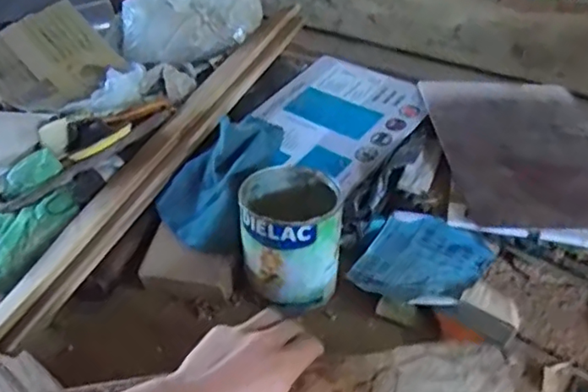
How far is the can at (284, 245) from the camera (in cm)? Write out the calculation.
Endpoints: (285, 164), (286, 306)
Real span ≈ 14.4 cm
Span in the image = sqrt((286 - 285)^2 + (306 - 164)^2) = 142 px
Focal length ≈ 570 px
Distance from the camera = focal length * real span / span in the image = 570 * 14.4 / 142 = 57.8 cm
